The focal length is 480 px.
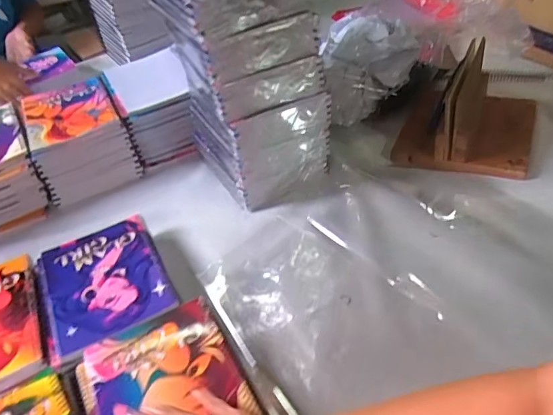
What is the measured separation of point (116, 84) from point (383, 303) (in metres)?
0.76

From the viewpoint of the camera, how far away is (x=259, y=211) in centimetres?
75.1

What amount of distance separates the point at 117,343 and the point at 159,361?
6.1 cm

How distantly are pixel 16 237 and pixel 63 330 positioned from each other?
286 mm

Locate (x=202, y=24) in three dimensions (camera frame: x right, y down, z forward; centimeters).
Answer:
(-8.5, -20.9, 54.9)

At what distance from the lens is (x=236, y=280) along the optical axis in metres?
0.64

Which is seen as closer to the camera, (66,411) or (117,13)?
(66,411)

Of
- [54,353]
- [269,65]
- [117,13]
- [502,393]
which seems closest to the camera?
[502,393]

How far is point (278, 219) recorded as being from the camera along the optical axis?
2.394 ft

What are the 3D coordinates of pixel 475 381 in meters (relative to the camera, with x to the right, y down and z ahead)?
(0.148, 0.129, 0.361)

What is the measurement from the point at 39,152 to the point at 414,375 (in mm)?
624

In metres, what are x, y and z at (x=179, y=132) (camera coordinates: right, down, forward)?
(-0.175, -0.135, 0.860)

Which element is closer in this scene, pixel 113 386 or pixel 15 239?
pixel 113 386

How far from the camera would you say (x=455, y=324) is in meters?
0.56

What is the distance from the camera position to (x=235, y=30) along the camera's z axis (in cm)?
56.9

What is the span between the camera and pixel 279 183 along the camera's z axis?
29.85 inches

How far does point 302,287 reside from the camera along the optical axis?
62.9 cm

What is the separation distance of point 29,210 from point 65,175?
8.2 cm

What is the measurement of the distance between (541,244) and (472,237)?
0.08 metres

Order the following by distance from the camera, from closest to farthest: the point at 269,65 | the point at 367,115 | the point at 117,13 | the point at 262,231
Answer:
the point at 269,65 → the point at 262,231 → the point at 367,115 → the point at 117,13

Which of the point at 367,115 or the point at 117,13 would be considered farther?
the point at 117,13

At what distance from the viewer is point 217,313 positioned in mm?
581

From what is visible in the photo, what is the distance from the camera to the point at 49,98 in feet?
2.82
